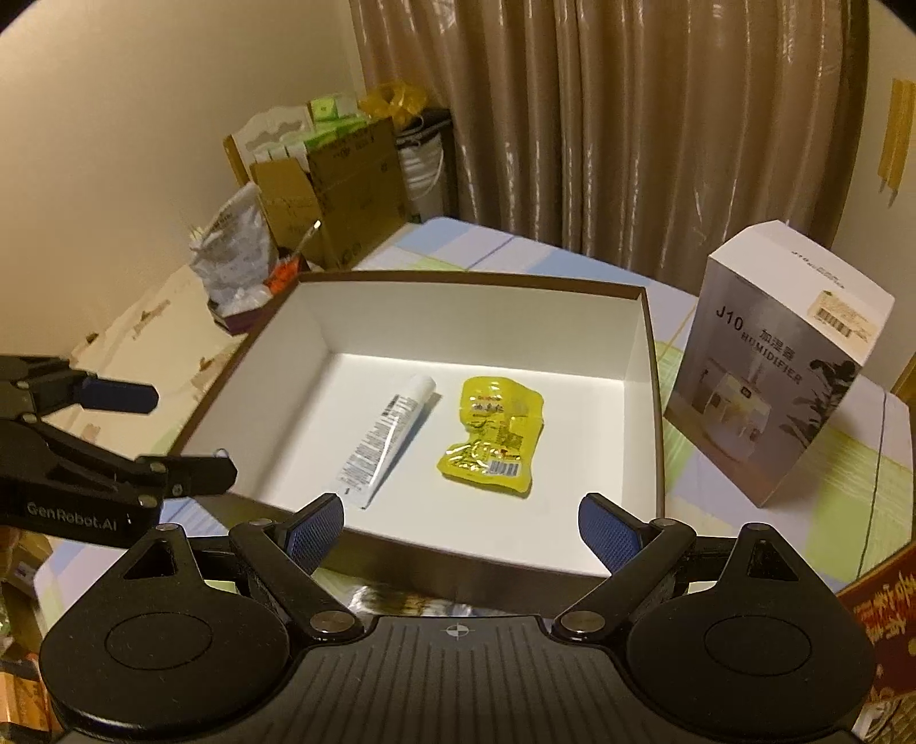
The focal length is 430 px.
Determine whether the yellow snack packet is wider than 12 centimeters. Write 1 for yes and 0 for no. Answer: 0
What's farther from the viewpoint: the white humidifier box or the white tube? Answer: the white tube
